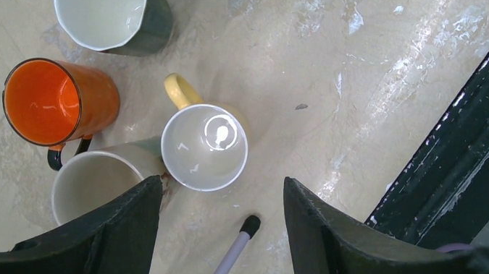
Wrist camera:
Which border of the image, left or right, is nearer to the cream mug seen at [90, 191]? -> Left
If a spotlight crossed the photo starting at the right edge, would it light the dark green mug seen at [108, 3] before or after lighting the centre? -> After
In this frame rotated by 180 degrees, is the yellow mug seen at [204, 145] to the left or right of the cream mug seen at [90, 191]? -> Left
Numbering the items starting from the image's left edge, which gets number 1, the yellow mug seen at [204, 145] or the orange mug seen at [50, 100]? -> The orange mug
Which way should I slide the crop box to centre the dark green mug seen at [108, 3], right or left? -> Left
